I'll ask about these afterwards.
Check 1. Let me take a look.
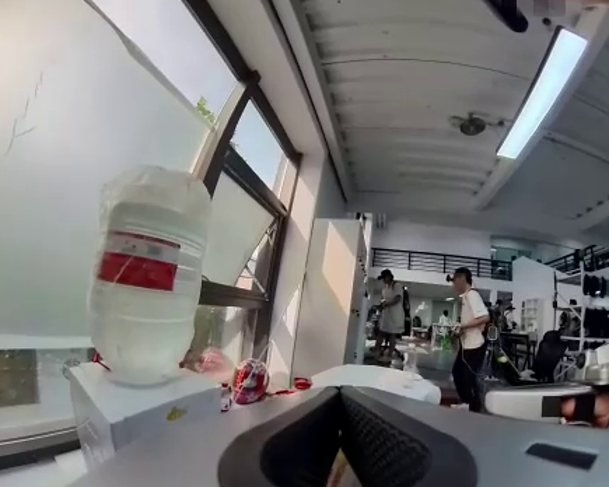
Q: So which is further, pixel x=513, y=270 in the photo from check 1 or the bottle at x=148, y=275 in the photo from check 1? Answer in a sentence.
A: Ranking pixel x=513, y=270 in the photo from check 1 and the bottle at x=148, y=275 in the photo from check 1 by depth, the farther comes out as pixel x=513, y=270 in the photo from check 1.
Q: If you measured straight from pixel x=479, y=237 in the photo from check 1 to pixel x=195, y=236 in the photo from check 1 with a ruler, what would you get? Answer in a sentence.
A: The vector from pixel x=479, y=237 in the photo from check 1 to pixel x=195, y=236 in the photo from check 1 has a length of 4.76m.
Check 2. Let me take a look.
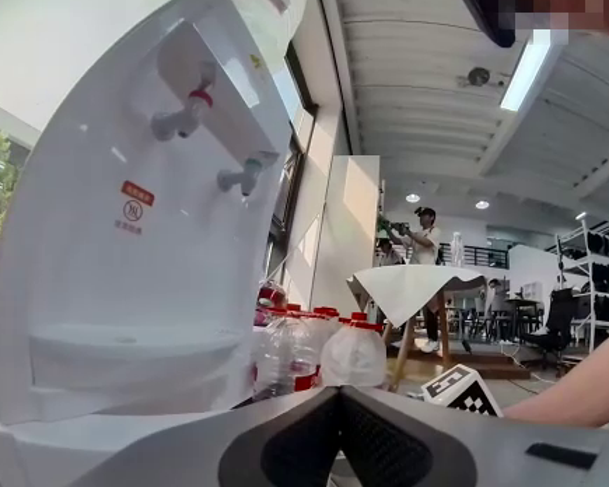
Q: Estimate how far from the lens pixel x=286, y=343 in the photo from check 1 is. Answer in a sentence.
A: The distance between the lens and pixel x=286, y=343 in the photo from check 1 is 1.52m.
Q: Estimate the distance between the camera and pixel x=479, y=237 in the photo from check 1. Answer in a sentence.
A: Pixel x=479, y=237 in the photo from check 1 appears at a camera distance of 3.45m.
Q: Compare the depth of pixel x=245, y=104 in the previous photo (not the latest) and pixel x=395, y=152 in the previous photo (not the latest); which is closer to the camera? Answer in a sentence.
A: Between pixel x=245, y=104 in the previous photo (not the latest) and pixel x=395, y=152 in the previous photo (not the latest), the one that comes first in depth is pixel x=245, y=104 in the previous photo (not the latest).
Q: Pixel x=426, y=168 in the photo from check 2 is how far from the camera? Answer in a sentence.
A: Relative to the camera, pixel x=426, y=168 in the photo from check 2 sits at a depth of 2.56m.
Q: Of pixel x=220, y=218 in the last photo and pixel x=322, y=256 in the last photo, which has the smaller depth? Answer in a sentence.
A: Between pixel x=220, y=218 in the last photo and pixel x=322, y=256 in the last photo, the lens is nearest to pixel x=220, y=218 in the last photo.
